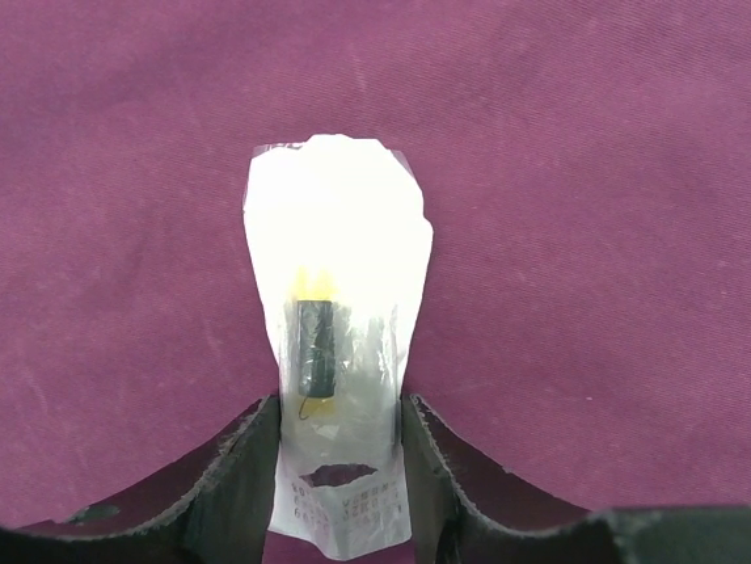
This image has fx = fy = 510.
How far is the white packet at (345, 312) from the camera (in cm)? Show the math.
Real size ≈ 11.9 cm
Endpoints: (330, 135), (366, 553)
Size in pixels = √((366 - 330)² + (553 - 135)²) = 420 px
Distance from the camera = focal length × real size / size in pixels = 510 × 11.9 / 420 = 14.4 cm
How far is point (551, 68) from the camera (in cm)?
14.3
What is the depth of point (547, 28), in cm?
14.3
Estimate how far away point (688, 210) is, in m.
0.14
